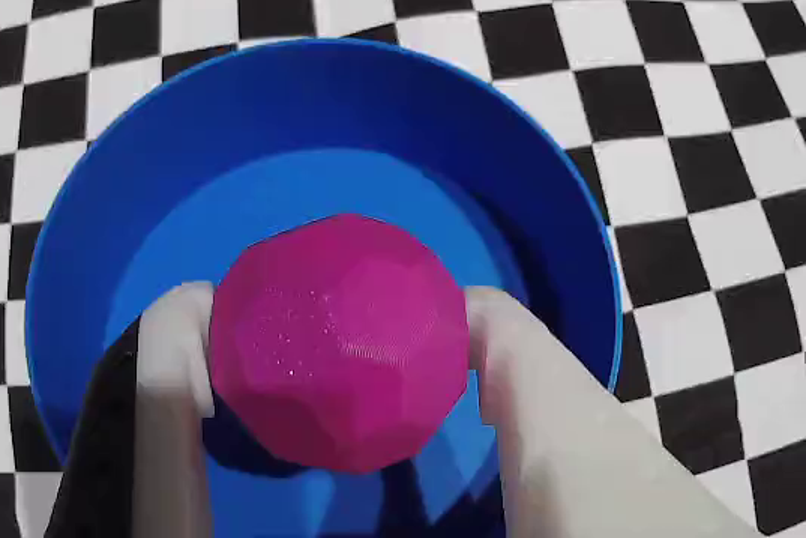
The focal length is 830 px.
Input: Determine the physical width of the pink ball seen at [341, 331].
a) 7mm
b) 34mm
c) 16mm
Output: b)
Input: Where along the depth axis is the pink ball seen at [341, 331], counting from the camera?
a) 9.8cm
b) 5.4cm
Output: a)
